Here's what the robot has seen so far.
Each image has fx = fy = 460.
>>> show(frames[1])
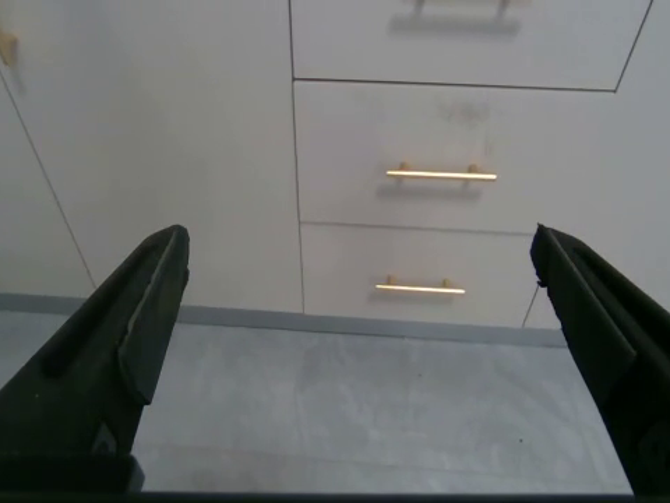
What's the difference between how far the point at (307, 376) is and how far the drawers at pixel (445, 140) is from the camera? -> around 25.6 cm
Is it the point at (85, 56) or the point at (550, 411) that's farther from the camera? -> the point at (550, 411)
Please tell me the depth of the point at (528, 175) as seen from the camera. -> around 61.9 cm
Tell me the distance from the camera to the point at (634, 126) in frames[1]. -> around 56.9 cm
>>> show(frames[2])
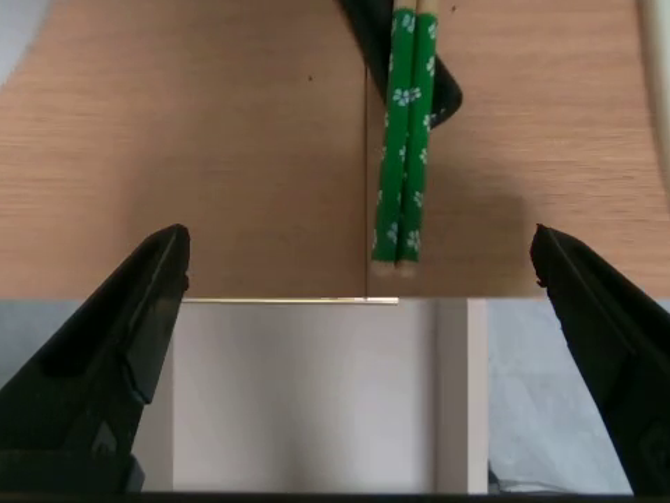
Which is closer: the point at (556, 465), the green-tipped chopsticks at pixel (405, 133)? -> the green-tipped chopsticks at pixel (405, 133)
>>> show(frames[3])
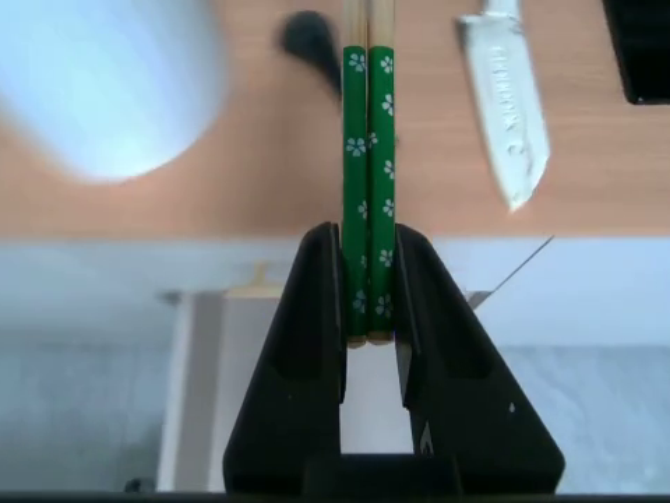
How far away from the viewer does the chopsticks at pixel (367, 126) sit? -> around 13.6 cm
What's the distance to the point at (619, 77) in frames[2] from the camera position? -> around 15.9 cm
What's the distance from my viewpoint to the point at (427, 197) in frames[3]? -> around 32.3 cm
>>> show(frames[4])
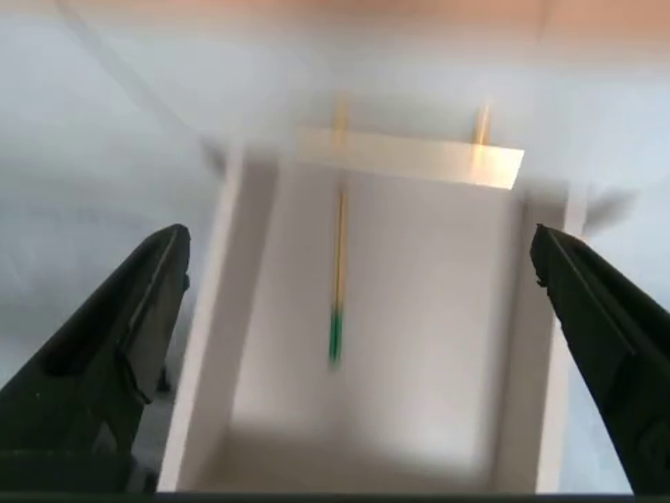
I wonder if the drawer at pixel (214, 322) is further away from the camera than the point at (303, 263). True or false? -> false
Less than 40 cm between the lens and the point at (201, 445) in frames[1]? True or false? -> false
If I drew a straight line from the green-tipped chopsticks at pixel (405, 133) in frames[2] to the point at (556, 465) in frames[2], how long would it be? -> around 94.4 cm
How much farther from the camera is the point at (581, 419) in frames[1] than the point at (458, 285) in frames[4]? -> 20.6 cm
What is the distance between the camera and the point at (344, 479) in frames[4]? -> around 54.6 cm
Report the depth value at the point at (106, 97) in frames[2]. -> around 16.0 cm
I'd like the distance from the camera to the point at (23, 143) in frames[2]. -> around 15.7 cm
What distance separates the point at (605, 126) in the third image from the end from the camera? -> around 15.9 cm
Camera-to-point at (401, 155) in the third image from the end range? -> around 14.3 cm
